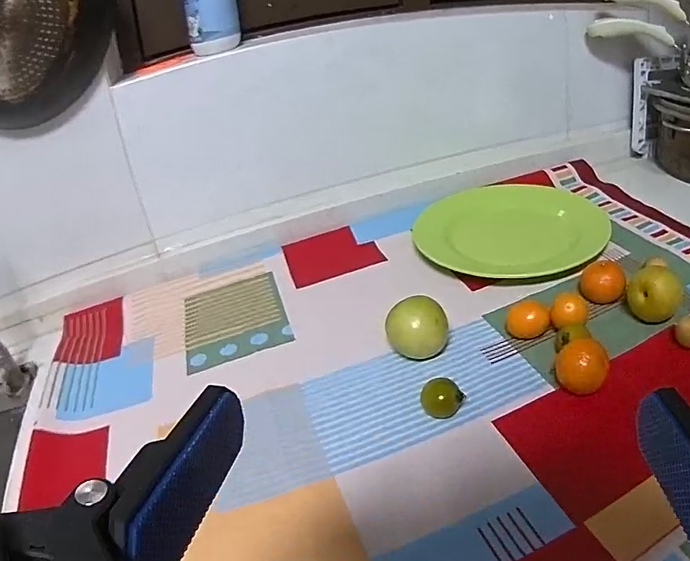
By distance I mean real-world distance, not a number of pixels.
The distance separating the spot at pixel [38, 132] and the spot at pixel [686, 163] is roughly 84.1 centimeters.
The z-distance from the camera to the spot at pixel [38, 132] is 45.8 centimeters.
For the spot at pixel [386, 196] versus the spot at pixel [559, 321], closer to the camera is the spot at pixel [559, 321].
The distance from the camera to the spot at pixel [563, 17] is 55.6 centimeters.
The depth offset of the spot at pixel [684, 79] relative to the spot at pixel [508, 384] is 19.2 centimeters.
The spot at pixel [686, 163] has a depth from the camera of 55.0 centimeters.
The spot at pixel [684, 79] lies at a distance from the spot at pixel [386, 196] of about 47.5 centimeters.
